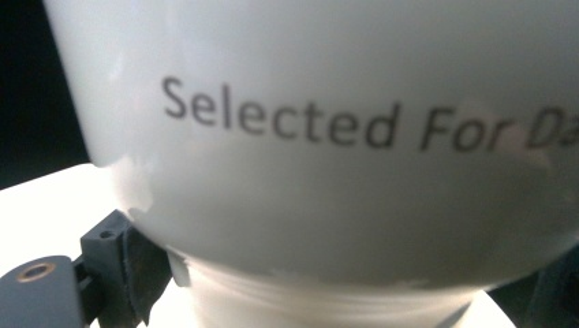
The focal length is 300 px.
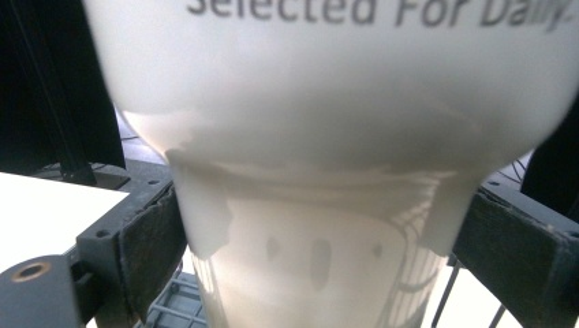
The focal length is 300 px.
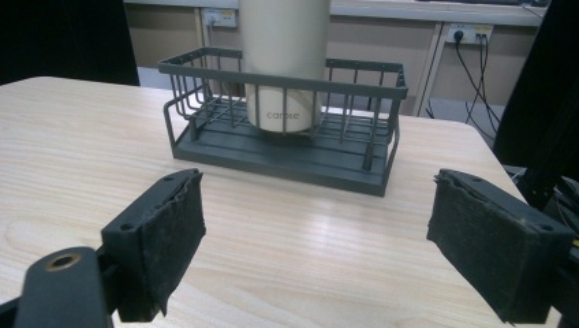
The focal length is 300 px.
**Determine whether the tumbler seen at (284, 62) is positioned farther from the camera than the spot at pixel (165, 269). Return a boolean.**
true

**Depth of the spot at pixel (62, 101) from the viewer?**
47.0 cm

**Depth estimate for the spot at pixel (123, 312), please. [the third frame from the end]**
7.5 cm

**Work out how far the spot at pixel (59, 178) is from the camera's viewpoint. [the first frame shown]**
56.0 cm

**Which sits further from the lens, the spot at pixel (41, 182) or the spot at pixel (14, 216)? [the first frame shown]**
the spot at pixel (41, 182)

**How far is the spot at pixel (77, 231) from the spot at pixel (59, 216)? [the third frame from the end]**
5.9 cm

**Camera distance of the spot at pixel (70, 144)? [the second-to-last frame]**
120.6 cm

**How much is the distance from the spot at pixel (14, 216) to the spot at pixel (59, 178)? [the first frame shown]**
13.6 cm

